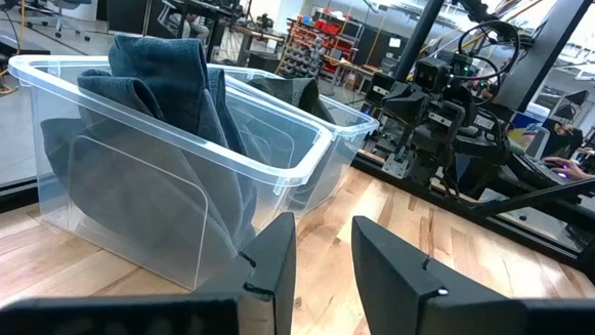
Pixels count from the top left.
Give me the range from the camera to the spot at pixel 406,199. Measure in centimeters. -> Estimated at 51.9 cm.
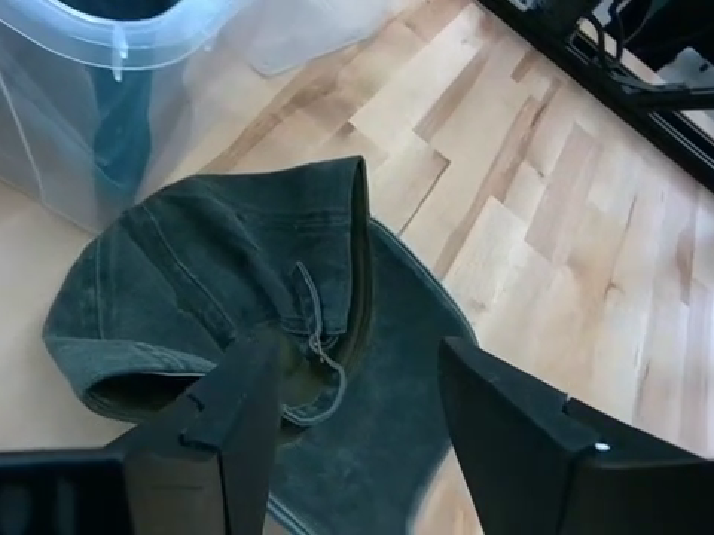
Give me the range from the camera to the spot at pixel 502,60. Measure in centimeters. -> Estimated at 54.9 cm.
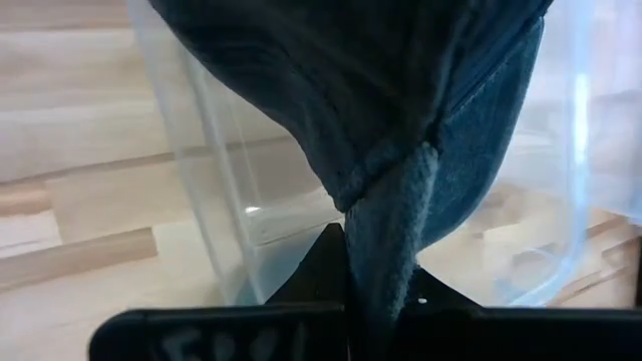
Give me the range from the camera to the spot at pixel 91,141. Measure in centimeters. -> Estimated at 21.1 cm.
